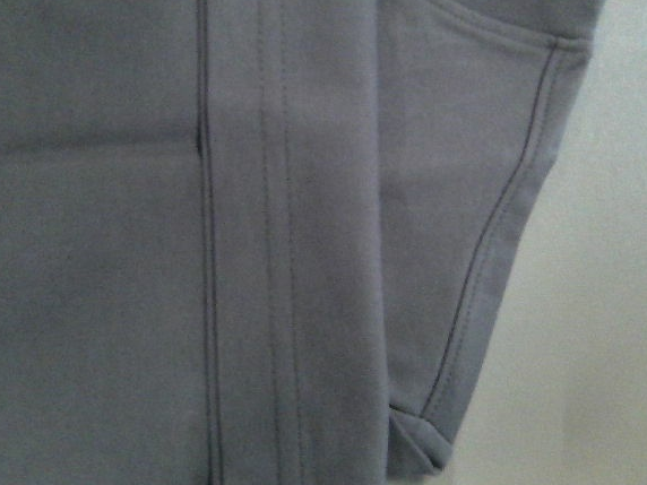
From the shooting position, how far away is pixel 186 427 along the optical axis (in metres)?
0.137

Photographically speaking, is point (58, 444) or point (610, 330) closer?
point (58, 444)

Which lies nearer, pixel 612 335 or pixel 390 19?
pixel 390 19

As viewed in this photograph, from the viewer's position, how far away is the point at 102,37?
0.131 meters

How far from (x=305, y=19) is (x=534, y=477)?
15.8cm

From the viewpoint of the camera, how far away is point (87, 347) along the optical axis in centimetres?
13.1

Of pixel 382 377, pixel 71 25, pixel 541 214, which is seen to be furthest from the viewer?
pixel 541 214

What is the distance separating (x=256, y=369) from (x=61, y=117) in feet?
0.266

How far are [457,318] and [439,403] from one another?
2.6 centimetres

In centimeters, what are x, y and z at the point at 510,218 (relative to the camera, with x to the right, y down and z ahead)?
(5.9, -0.7, 16.5)

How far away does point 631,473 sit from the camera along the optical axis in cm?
18.1

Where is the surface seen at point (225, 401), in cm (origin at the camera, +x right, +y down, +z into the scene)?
(-2.6, 4.2, 13.9)

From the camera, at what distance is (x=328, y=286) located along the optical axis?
0.145 m

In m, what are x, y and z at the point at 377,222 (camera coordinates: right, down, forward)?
(0.015, -0.006, 0.149)

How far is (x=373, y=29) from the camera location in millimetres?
149

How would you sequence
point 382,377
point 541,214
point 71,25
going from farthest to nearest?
point 541,214 → point 382,377 → point 71,25

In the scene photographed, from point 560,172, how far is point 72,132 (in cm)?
14.6

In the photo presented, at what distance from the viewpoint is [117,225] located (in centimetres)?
13.2

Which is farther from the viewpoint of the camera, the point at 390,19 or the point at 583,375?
the point at 583,375

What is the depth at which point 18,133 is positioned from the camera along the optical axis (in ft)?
0.411

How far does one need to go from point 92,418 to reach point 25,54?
0.092 metres

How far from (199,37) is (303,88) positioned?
30 mm

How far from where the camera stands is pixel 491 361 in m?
0.166
